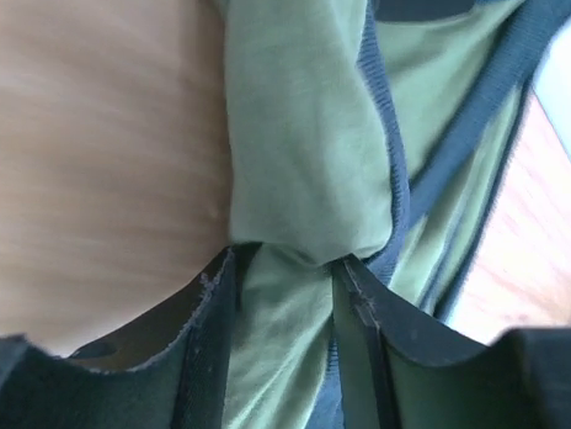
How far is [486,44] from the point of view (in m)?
0.184

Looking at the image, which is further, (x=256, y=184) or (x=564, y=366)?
(x=256, y=184)

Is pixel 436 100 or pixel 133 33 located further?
pixel 436 100

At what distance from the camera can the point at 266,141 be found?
12.8 centimetres

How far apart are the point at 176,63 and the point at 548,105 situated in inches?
9.23

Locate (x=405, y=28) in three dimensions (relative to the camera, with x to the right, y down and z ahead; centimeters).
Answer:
(4.2, -6.4, 16.4)

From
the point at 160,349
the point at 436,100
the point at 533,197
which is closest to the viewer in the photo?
the point at 160,349

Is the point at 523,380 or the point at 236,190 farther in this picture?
the point at 236,190

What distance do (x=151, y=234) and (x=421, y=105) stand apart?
106mm

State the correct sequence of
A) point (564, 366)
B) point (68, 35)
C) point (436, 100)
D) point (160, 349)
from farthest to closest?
point (436, 100), point (68, 35), point (160, 349), point (564, 366)

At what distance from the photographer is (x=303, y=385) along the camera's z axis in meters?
0.170

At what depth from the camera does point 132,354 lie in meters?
0.070

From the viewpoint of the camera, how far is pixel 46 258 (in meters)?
0.115

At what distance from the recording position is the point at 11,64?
0.095 m

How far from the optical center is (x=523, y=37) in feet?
0.621

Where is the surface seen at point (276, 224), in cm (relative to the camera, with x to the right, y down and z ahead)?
(-0.3, 0.3, 14.0)

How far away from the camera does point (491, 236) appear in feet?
0.930

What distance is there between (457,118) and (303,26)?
91mm

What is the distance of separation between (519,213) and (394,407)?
27.1 centimetres

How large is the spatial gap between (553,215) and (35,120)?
0.351m

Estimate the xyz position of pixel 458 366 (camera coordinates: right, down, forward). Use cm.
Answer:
(1.5, 1.3, 4.3)

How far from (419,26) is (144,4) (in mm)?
101

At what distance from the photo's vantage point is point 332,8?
116 mm
